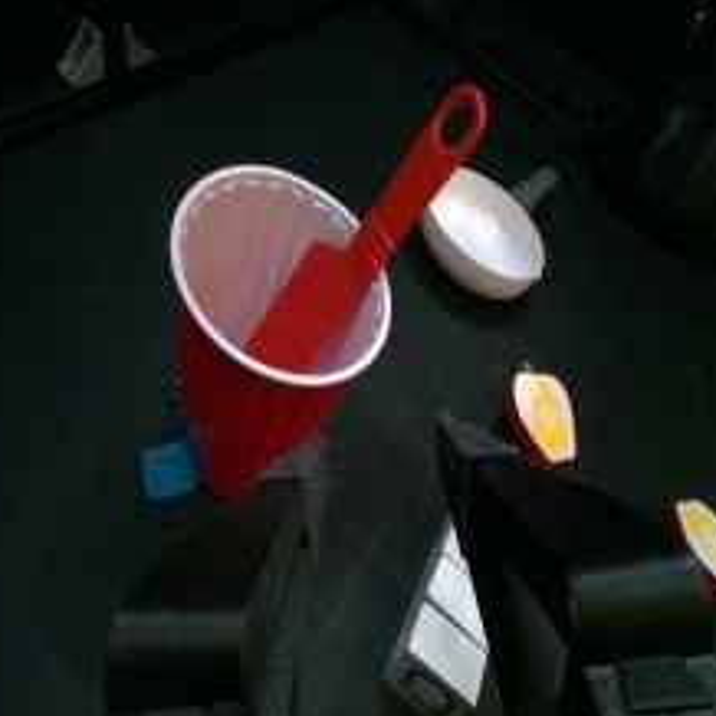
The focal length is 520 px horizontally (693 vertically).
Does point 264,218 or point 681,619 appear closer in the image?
point 681,619

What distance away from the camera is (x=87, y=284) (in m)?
0.377

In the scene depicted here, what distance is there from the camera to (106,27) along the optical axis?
0.475 meters

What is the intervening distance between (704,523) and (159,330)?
0.419m

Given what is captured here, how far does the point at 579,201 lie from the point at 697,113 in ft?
0.660

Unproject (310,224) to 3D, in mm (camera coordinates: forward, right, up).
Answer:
(293, -27, 56)

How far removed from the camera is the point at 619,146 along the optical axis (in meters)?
0.750

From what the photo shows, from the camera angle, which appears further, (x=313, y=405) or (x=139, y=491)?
(x=139, y=491)

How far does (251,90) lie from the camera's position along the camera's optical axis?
1.910 feet

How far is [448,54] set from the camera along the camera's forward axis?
80.7 cm

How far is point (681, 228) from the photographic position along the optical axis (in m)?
0.684

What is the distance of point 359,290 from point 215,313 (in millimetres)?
94

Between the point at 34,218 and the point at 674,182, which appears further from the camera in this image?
the point at 674,182

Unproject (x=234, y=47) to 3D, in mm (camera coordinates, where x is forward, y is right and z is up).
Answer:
(607, -144, 273)

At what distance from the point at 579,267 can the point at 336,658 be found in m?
0.453

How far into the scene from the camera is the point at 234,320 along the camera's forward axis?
12.64 inches

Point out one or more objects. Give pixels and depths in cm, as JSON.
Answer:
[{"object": "red spoon", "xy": [408, 182], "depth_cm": 26.1}, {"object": "red cup", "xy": [257, 415], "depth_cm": 23.8}]

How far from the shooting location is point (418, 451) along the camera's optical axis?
37.7 cm
